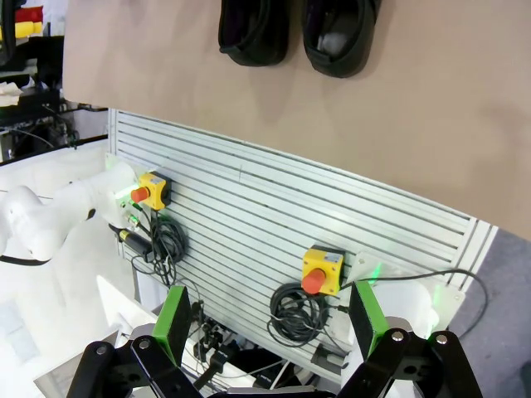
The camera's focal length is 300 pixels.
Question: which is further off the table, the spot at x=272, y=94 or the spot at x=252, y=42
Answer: the spot at x=252, y=42

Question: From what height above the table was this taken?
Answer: 39.3 centimeters

